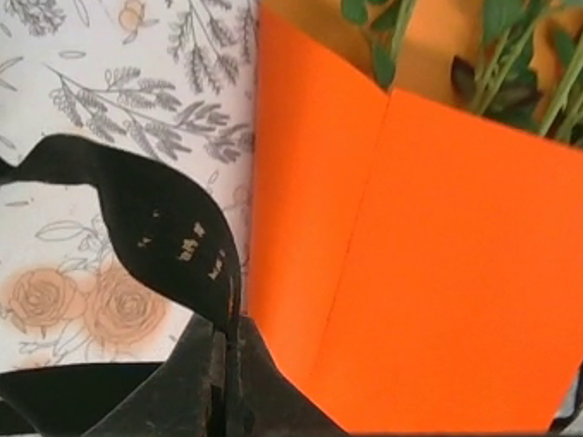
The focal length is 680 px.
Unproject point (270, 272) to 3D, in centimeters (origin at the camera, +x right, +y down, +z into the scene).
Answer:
(-1.0, 2.6, 31.7)

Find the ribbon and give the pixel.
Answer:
[167,214]

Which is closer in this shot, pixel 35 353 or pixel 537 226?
pixel 35 353

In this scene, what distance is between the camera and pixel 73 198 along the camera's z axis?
0.285 metres

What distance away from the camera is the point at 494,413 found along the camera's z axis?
0.428 meters

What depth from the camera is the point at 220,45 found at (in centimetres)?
31.6

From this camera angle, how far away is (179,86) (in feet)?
1.007

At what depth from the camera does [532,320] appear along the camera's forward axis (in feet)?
1.415

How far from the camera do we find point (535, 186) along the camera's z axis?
15.56 inches

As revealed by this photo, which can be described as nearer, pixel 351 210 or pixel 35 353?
pixel 35 353

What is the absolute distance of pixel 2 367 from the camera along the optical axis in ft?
0.917

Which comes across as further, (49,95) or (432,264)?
(432,264)

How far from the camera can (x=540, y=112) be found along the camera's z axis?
1.482 feet

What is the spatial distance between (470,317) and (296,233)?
139mm

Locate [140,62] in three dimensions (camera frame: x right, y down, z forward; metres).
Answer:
(-0.067, -0.069, 0.294)

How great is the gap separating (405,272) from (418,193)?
42 millimetres

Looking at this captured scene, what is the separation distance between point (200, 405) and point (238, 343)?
0.098 feet

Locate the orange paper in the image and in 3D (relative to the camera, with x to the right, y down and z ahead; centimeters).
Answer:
(451, 258), at (8.6, 2.2, 37.5)
